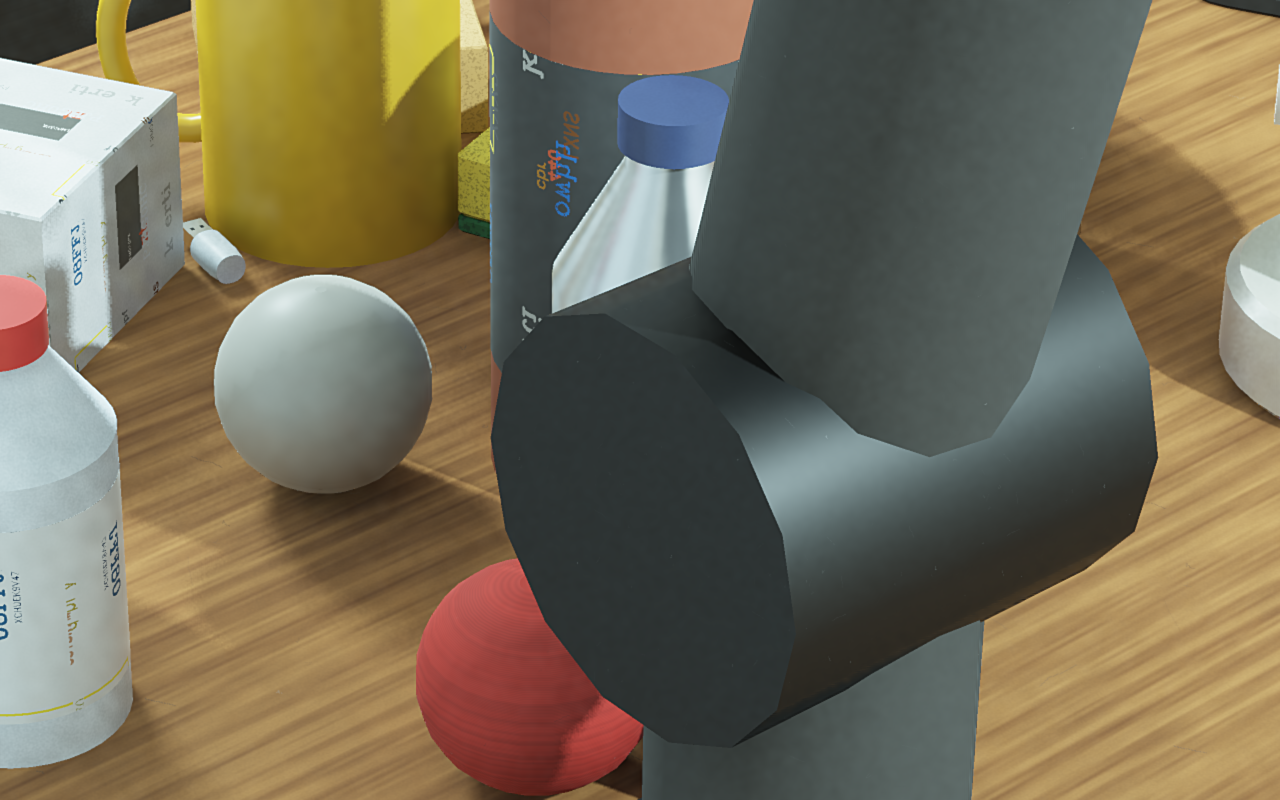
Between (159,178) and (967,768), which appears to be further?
(159,178)

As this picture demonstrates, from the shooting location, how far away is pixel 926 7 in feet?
2.694

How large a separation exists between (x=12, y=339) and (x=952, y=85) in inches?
13.63

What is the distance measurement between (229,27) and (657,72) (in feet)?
0.760

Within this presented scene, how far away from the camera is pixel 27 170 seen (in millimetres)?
1295

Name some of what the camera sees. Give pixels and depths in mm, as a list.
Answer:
- plug (213, 251): 1364 mm

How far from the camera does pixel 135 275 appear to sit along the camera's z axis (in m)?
1.342

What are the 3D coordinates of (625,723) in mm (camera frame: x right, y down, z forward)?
(-4, 87, 1105)

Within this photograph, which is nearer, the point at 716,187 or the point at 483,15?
the point at 716,187

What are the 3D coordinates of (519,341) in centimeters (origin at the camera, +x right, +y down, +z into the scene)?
(-3.6, -1.8, 122.8)

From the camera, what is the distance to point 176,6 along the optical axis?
1919 mm

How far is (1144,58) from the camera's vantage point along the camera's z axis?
1523 mm

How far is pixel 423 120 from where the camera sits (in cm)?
136.6

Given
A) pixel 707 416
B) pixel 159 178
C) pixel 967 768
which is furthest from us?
pixel 159 178

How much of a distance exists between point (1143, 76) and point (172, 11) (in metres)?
0.579

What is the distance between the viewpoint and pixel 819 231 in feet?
2.837

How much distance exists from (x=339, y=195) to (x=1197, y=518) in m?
0.311

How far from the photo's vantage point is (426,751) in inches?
45.09
